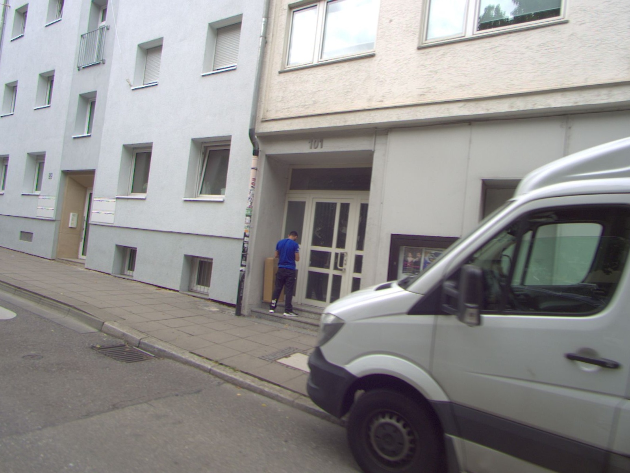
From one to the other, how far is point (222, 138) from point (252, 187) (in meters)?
2.02

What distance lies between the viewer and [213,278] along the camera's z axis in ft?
28.4

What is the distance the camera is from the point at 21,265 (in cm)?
1063

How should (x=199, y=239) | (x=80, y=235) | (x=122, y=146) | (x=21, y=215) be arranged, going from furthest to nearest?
(x=21, y=215) → (x=80, y=235) → (x=122, y=146) → (x=199, y=239)

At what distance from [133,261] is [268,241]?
5.21 m

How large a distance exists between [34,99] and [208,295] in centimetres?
1079

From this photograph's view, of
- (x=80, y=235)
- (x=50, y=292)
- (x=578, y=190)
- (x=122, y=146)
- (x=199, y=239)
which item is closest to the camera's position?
(x=578, y=190)

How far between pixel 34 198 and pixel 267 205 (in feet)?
33.1

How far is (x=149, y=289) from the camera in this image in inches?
362

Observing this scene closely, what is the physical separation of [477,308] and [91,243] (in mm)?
11769

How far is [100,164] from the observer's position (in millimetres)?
11396

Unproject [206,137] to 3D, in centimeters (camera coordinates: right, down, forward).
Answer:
(-251, -220, 917)

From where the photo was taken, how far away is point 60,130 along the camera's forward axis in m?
12.8

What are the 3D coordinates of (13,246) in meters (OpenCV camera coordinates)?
(-10.64, 0.36, 13.99)

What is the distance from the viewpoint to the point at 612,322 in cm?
213

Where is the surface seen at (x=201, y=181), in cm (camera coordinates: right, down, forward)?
(-278, -129, 968)

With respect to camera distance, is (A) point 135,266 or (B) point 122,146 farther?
(B) point 122,146

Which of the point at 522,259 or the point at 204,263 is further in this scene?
the point at 204,263

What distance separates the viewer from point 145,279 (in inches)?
390

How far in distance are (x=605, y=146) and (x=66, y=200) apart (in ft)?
46.4

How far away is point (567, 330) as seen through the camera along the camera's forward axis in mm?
2215

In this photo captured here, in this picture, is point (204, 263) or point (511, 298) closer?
point (511, 298)

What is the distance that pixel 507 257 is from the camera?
2.36 m
